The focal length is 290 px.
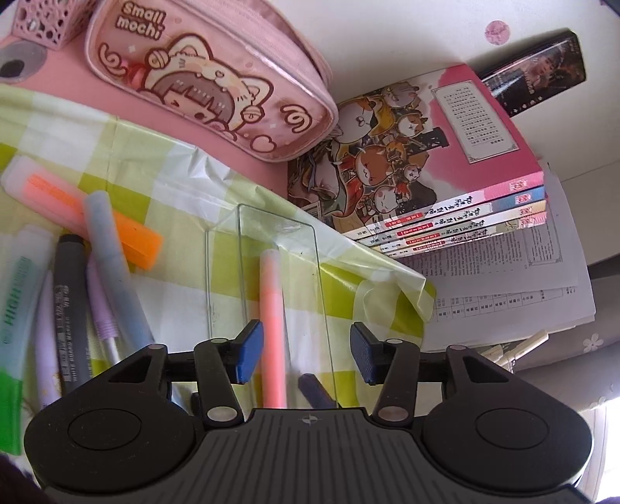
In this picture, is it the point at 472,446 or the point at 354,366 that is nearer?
the point at 472,446

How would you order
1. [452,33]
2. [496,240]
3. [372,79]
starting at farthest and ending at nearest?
[496,240], [372,79], [452,33]

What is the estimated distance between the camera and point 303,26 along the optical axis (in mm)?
205

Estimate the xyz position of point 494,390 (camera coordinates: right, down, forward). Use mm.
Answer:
(50, 35, 61)

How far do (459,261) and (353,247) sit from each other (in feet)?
0.589

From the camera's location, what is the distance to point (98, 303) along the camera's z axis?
0.403 ft

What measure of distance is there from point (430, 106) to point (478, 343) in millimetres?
269

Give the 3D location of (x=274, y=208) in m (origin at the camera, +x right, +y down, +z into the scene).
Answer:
(-0.027, -0.041, 0.221)

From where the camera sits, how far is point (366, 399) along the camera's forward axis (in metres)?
0.287

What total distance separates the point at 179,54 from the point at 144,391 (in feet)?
0.646

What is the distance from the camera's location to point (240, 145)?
242mm

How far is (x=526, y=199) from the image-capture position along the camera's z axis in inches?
7.22

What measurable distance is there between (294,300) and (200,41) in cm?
21.8

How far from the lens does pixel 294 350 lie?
23.6 cm

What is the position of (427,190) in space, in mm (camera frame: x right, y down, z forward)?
(92, -56, 207)

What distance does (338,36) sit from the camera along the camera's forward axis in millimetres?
217

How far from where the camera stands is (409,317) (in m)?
0.328

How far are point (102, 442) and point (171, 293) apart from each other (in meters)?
0.138

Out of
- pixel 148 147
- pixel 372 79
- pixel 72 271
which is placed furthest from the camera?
pixel 372 79

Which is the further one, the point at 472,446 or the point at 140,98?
the point at 140,98

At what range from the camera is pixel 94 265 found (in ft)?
0.411

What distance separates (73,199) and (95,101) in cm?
9.4

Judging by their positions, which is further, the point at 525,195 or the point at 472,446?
the point at 525,195
